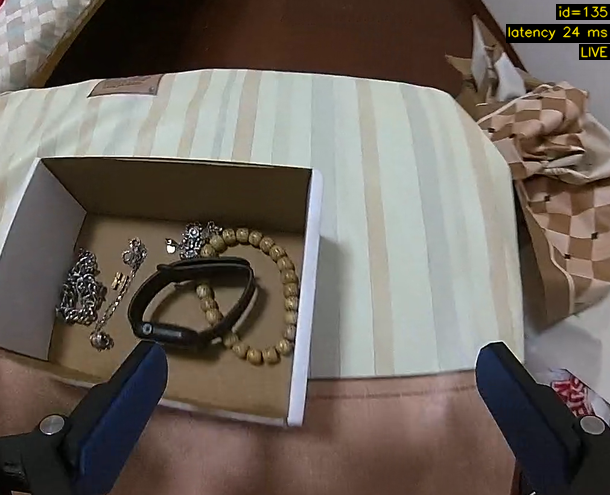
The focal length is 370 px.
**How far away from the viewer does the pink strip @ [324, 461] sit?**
187 millimeters.

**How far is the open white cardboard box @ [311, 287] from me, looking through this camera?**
155 millimeters.

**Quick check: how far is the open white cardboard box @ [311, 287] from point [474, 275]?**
134 millimeters.

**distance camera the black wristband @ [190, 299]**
223 millimeters.

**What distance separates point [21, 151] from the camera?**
265 millimeters.

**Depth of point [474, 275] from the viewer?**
231 millimeters.

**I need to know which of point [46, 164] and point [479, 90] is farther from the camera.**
Point [479, 90].

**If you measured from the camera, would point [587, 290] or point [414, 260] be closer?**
Point [414, 260].

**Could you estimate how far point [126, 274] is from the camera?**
229 millimeters.

